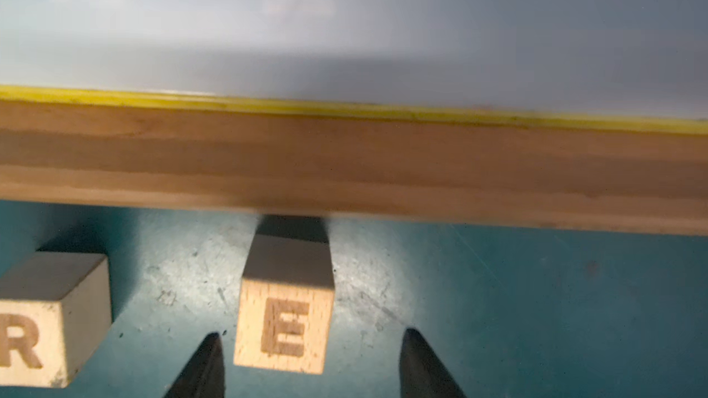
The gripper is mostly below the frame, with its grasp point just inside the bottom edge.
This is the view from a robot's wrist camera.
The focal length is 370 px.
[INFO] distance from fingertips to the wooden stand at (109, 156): 0.070m
